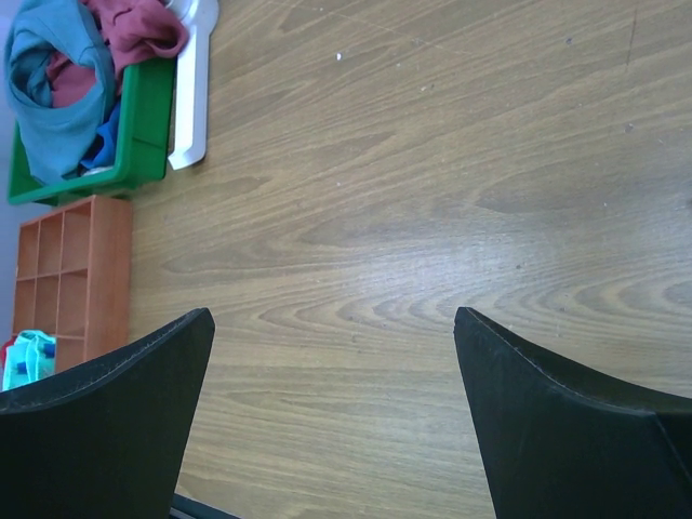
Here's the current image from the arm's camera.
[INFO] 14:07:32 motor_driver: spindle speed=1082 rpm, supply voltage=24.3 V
Q1. quick check: the spot at pixel (348, 493) or the spot at pixel (627, 265) closer to cam?
A1. the spot at pixel (627, 265)

Q2. Does the table seen at (454, 162) appear closer to the camera than the spot at pixel (591, 341) in this picture?
A2. no

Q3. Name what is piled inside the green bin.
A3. Blue and dark pink fabric is piled inside the green bin.

Q4. If you measured from the camera, would the spot at pixel (661, 177) or the spot at pixel (436, 72) be closer?
A4. the spot at pixel (661, 177)

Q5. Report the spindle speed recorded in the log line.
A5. The recorded spindle speed is 1082 rpm.

Q6. what is distance between the table seen at (454, 162) and the spot at pixel (627, 265)
In centimeters, please.
A6. 12.5 centimeters

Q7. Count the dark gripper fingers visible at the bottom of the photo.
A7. Two fingers

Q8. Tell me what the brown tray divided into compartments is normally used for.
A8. It is normally used for sorting and storing small items.

